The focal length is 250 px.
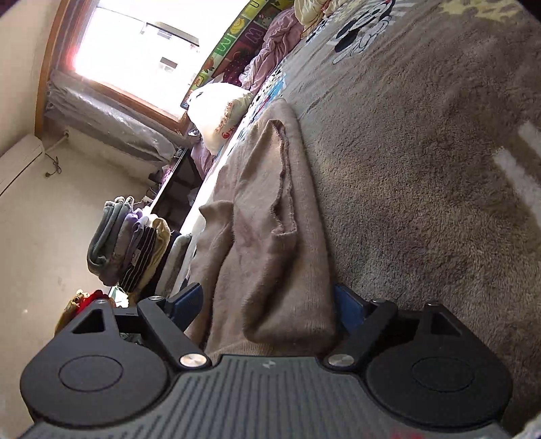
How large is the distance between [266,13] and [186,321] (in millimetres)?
1822

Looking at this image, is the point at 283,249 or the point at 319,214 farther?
the point at 319,214

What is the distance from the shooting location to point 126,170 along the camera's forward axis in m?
2.20

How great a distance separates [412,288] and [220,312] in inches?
7.80

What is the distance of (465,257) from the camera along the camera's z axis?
8.4 centimetres

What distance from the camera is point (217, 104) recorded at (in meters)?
1.15

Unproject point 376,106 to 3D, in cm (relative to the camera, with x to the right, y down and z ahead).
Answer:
(9.6, -10.7, 18.9)

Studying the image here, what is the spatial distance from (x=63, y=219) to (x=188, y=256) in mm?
1845

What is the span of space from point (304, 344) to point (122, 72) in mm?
2359

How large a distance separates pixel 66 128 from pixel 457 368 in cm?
293.8

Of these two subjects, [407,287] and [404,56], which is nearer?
[407,287]

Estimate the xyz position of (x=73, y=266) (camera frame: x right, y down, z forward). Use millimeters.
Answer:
(-1504, 299, 1523)

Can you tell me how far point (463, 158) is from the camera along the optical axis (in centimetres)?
9.9

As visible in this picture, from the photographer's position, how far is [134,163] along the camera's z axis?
2.13 m

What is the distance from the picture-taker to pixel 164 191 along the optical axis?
1.68 metres

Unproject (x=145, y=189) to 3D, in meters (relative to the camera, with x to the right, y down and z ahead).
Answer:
(-1.218, -0.386, 2.293)

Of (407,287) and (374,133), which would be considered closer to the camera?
(407,287)

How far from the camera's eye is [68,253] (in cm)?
153.9

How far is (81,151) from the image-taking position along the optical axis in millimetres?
2005

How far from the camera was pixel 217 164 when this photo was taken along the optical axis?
1.02m

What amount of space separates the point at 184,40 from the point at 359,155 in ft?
6.46

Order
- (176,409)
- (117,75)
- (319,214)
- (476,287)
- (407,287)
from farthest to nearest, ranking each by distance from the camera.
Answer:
(117,75), (319,214), (407,287), (476,287), (176,409)

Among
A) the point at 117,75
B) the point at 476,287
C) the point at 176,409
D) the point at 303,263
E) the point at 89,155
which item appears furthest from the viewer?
the point at 89,155
